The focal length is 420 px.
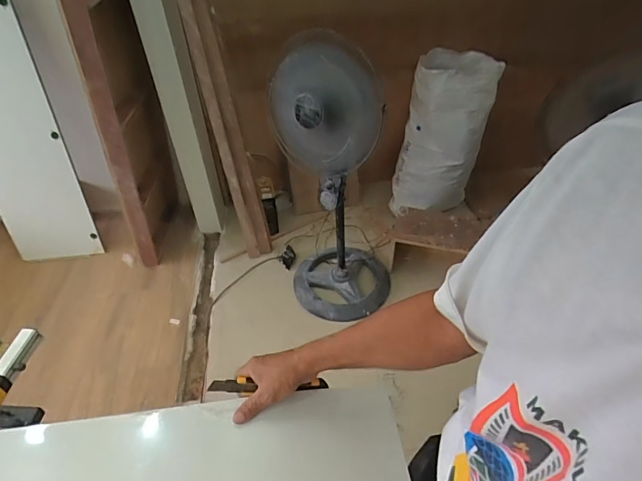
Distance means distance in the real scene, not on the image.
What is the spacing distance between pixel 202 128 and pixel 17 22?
717 mm

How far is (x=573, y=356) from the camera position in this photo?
239 mm

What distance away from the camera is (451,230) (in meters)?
1.719

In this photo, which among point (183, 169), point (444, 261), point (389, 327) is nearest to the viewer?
point (389, 327)

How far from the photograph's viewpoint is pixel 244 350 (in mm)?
1720

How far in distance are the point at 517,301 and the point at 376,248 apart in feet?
5.363

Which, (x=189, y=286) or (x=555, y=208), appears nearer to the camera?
(x=555, y=208)

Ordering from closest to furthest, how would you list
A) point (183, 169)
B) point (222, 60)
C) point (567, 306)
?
point (567, 306), point (222, 60), point (183, 169)

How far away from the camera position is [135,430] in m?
0.562

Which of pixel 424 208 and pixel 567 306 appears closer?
pixel 567 306

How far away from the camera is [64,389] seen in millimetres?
1519

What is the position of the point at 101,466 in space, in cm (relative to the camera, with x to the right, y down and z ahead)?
(-27.7, 28.6, 53.4)

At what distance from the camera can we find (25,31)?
59.36 inches

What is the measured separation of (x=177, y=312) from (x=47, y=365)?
0.485 metres

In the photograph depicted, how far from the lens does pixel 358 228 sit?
203.8 cm

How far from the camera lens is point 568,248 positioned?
0.810 ft

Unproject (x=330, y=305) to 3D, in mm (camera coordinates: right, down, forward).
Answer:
(40, 260, 1705)

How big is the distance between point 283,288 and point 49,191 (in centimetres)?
111.4

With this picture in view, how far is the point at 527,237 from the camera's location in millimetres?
283

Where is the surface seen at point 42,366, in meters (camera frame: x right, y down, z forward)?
(-1.010, 0.456, 1.534)

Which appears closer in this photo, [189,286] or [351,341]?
[351,341]

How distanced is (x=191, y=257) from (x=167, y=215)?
23.8 cm

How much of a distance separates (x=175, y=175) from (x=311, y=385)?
5.185 feet
